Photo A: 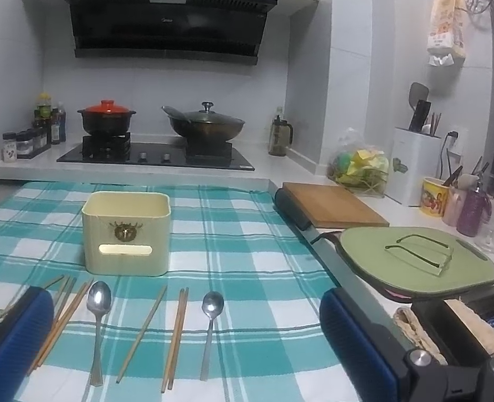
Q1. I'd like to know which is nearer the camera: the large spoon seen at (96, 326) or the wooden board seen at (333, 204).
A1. the large spoon

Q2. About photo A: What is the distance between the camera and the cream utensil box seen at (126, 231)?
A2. 53.5 cm

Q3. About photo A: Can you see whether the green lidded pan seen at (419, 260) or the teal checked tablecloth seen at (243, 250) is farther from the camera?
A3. the teal checked tablecloth

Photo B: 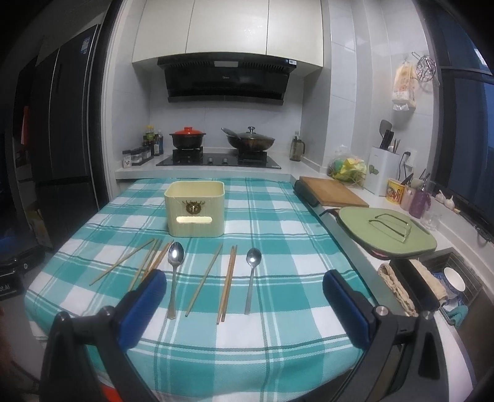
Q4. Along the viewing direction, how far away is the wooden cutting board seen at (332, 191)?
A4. 71.8 cm

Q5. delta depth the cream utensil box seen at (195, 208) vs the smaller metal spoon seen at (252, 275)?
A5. 7.3 cm

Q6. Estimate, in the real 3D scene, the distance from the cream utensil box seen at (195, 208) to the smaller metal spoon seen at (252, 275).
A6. 22.0 cm

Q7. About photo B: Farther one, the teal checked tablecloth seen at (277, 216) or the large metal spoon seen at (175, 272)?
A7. the teal checked tablecloth

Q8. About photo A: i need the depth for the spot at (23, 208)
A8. 75.4 cm

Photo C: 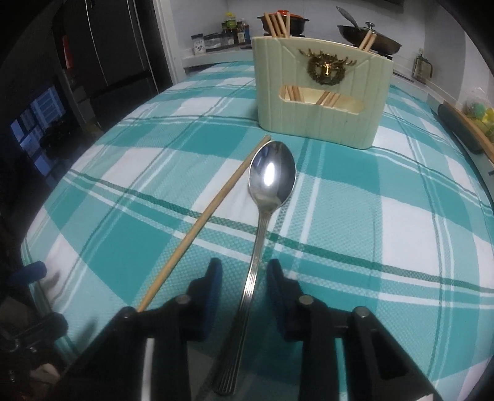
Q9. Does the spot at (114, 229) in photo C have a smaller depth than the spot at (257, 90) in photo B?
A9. yes

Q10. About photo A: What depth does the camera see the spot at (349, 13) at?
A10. 108.6 cm

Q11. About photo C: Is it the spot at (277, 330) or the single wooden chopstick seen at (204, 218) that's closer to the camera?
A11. the spot at (277, 330)

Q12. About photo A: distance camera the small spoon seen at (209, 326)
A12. 46.9 cm

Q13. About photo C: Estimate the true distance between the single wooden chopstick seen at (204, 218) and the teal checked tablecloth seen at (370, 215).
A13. 14.8 cm

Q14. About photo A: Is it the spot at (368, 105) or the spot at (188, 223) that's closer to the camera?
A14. the spot at (188, 223)

